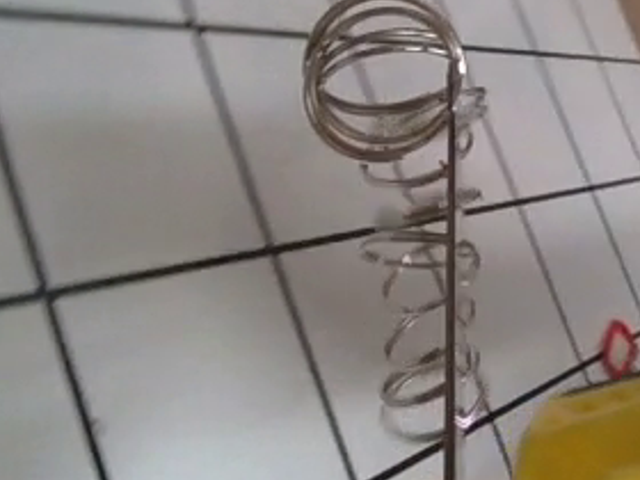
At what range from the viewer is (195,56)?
0.378 m

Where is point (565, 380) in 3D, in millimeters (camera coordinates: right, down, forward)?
(135, 77, 486)

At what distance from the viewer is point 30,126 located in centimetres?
31.5

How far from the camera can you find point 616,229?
1.953ft

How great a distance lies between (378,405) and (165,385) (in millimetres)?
102

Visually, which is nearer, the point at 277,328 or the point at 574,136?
the point at 277,328

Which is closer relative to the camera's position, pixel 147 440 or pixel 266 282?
pixel 147 440

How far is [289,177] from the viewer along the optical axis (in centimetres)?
39.2

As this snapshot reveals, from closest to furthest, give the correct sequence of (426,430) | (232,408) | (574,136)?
(232,408), (426,430), (574,136)

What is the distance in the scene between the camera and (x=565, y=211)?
55.5 centimetres

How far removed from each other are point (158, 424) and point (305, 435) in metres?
0.064

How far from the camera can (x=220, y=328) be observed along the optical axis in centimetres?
33.9

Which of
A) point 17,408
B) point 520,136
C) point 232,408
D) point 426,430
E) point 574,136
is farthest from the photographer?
point 574,136

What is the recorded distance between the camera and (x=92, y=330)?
0.304 metres

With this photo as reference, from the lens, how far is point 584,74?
2.128 feet

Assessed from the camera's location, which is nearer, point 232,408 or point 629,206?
point 232,408

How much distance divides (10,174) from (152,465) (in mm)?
104

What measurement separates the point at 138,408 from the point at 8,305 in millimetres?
53

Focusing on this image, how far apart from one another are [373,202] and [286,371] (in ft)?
0.348

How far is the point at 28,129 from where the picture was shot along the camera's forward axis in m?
0.314

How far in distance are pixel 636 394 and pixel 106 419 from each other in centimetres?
16.3

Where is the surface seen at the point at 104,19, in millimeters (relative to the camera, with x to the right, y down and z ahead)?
(-81, -84, 351)

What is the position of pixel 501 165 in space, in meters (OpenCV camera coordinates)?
(0.106, -0.043, 0.520)
